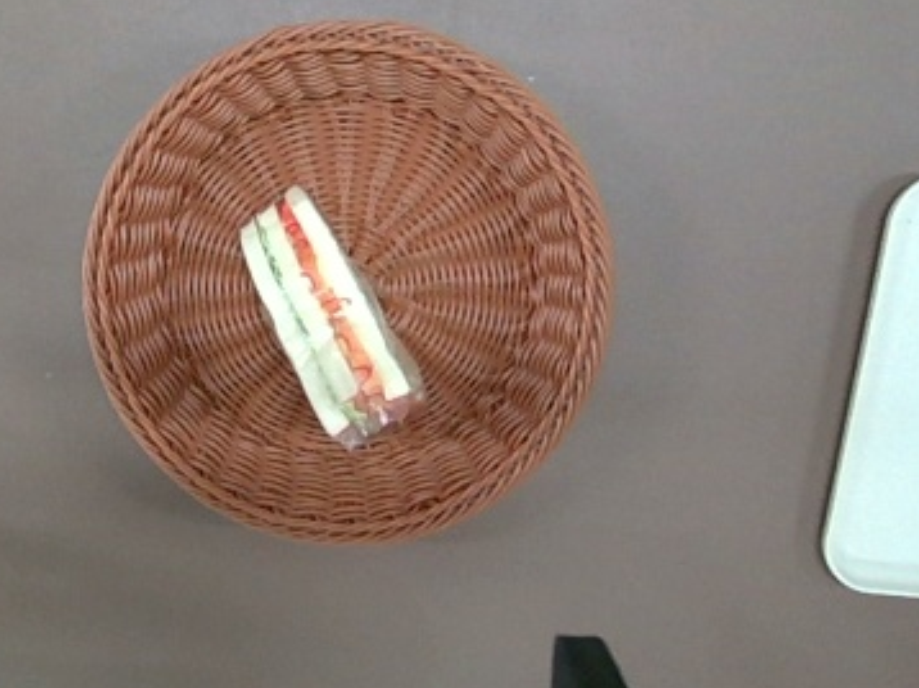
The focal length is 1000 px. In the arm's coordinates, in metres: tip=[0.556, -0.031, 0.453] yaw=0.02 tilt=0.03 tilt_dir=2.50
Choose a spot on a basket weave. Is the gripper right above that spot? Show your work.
Basket weave: at (450, 183)
Going straight down, the gripper lands at: (329, 334)
Offset right in the image ≈ 0.068 m
Offset up in the image ≈ 0.076 m
Image right, in the arm's axes = (cos(yaw), sin(yaw)) = (cos(0.02), sin(0.02)) = (1.000, 0.020)
Image up, in the arm's axes = (-sin(yaw), cos(yaw)) = (-0.020, 1.000)
Move = offset right × image right + offset up × image up = 0.068 × (1.000, 0.020) + 0.076 × (-0.020, 1.000) = (0.066, 0.077) m
Goal = tip + move = (0.556, -0.031) + (0.066, 0.077) = (0.622, 0.046) m
Length of the move = √(0.066² + 0.077²) = 0.101 m
Lined up (within 0.02 m)? 0.101 ≥ 0.02, so no
